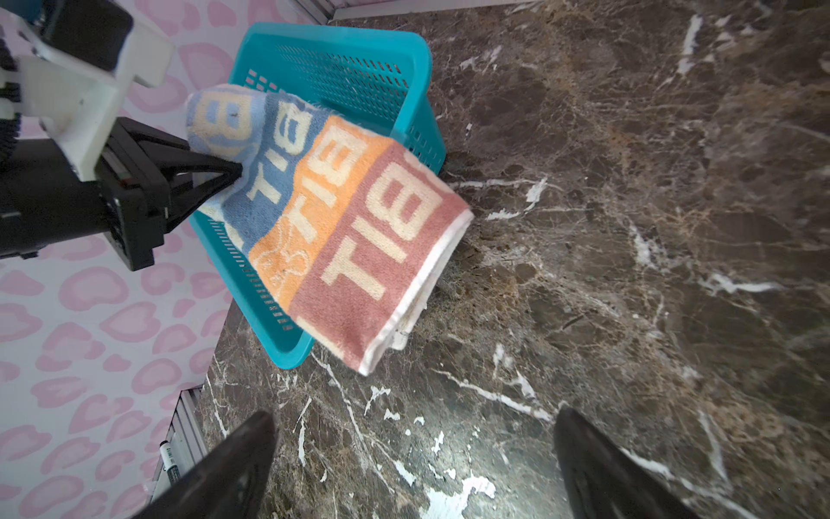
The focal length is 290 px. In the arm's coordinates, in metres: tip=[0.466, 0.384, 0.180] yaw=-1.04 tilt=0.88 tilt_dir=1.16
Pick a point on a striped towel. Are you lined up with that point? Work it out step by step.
Striped towel: pixel (347, 224)
Where the gripper would land, going straight down: (534, 366)
Offset right in the picture ~ -0.098 m
Offset up in the picture ~ 0.099 m
Picture right, in the arm's axes = (cos(yaw), sin(yaw)) = (cos(-1.04), sin(-1.04)) = (0.506, -0.862)
Picture up, in the arm's axes = (-sin(yaw), cos(yaw)) = (0.862, 0.506)
Move = offset right * picture right + offset up * picture up = -0.098 * (0.506, -0.862) + 0.099 * (0.862, 0.506) = (0.036, 0.135) m
Goal = tip + move = (0.466, 0.384) + (0.036, 0.135) = (0.502, 0.519) m
Length of the move = sqrt(0.036**2 + 0.135**2) = 0.140 m
Lined up (within 0.02 m)? 0.140 >= 0.02, so no
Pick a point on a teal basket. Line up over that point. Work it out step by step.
Teal basket: pixel (361, 72)
Where the gripper would land, going straight down: (534, 366)
Offset right in the picture ~ -0.120 m
Offset up in the picture ~ 0.255 m
Picture right, in the arm's axes = (cos(yaw), sin(yaw)) = (cos(-1.04), sin(-1.04)) = (0.506, -0.862)
Picture up, in the arm's axes = (-sin(yaw), cos(yaw)) = (0.862, 0.506)
Move = offset right * picture right + offset up * picture up = -0.120 * (0.506, -0.862) + 0.255 * (0.862, 0.506) = (0.159, 0.232) m
Goal = tip + move = (0.466, 0.384) + (0.159, 0.232) = (0.625, 0.616) m
Length of the move = sqrt(0.159**2 + 0.232**2) = 0.281 m
Lined up before the move (within 0.02 m)? 0.281 >= 0.02, so no
